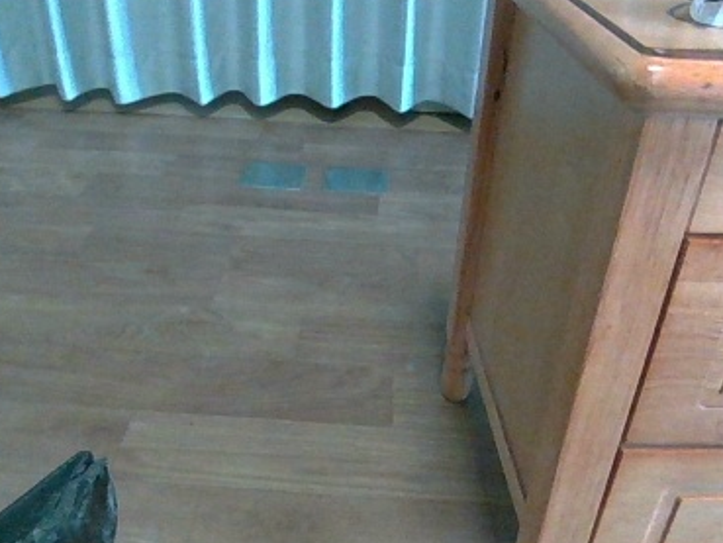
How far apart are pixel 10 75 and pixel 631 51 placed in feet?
6.22

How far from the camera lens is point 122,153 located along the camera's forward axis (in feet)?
5.64

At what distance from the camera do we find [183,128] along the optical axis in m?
1.86

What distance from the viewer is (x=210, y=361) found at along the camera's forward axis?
1054 mm

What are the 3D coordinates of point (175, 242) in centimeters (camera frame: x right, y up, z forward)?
(-32.5, 5.0, 136.6)

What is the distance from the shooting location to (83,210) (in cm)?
146.6

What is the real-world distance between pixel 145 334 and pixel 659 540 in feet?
2.54

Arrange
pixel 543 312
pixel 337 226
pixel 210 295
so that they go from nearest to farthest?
pixel 543 312, pixel 210 295, pixel 337 226

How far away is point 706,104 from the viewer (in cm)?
36.1

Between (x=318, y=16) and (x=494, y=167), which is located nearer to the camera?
(x=494, y=167)

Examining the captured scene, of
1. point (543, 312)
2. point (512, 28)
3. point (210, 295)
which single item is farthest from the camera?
point (210, 295)

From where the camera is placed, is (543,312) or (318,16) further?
(318,16)

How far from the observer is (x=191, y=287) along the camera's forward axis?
1.23m

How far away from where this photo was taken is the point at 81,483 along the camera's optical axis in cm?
8.6

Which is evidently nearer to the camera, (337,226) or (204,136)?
(337,226)

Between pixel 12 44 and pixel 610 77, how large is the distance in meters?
1.85

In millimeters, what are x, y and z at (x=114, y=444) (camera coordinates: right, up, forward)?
(-291, -203, 902)

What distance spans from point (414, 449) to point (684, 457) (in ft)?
1.47

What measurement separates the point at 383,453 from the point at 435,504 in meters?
0.10

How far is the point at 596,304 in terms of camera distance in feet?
1.49

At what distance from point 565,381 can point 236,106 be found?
65.72 inches

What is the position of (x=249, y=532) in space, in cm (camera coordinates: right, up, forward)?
(-11.5, -26.9, 78.9)

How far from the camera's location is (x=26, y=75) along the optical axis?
197.6 cm
